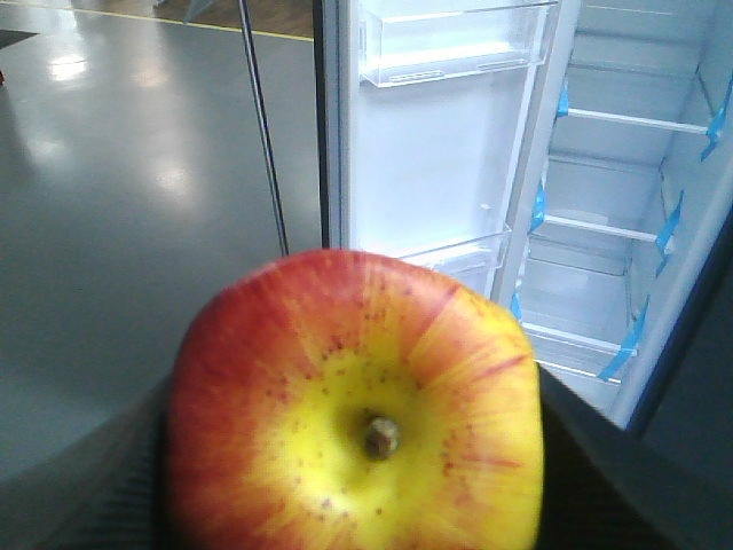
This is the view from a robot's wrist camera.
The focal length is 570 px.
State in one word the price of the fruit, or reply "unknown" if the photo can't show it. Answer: Unknown
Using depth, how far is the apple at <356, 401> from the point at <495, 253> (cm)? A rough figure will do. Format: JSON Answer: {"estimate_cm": 103}
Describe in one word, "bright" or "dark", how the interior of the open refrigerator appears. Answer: Bright
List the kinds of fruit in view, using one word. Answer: Apple
